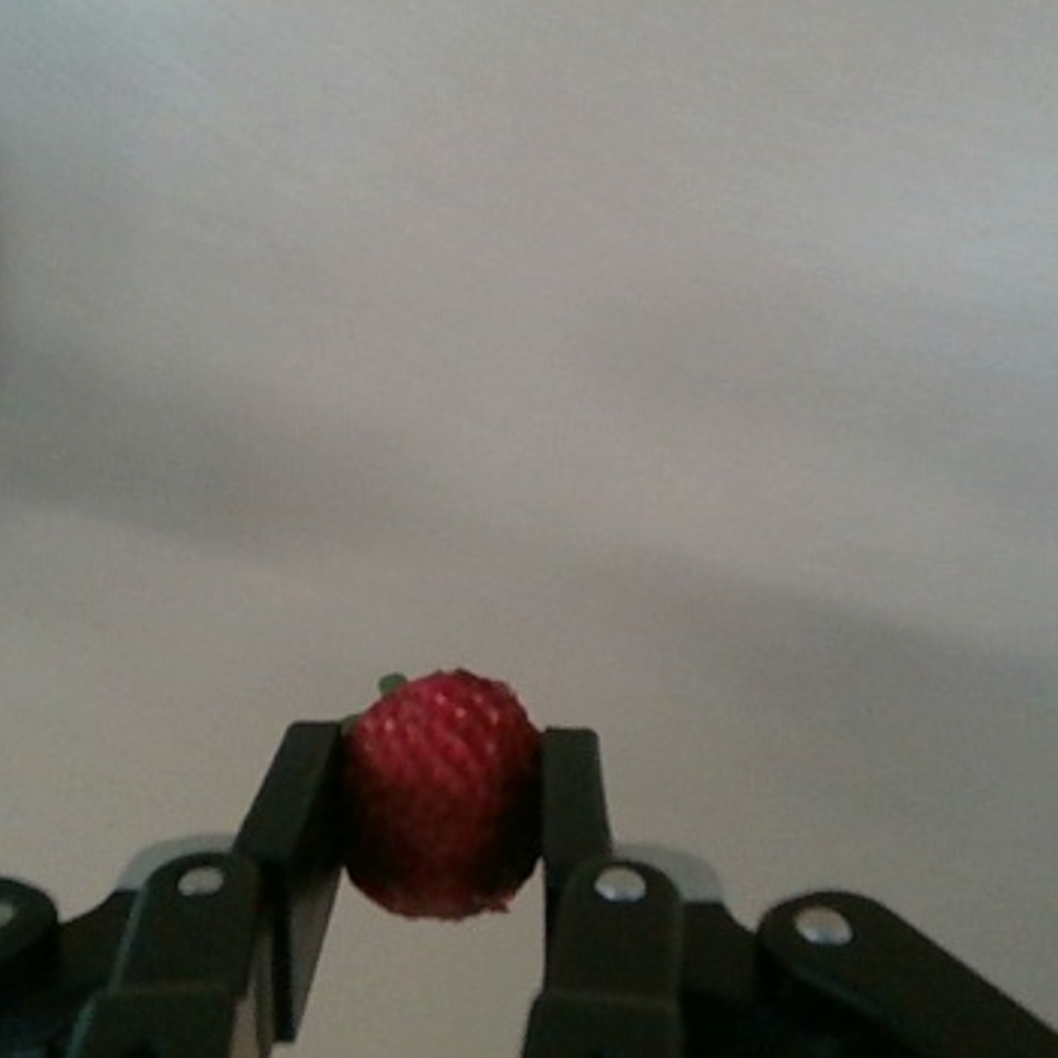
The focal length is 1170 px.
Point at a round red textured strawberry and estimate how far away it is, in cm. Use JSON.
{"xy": [447, 752], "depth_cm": 14.5}
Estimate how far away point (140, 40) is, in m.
0.260
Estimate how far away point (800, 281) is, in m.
0.261
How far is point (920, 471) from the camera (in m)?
0.267
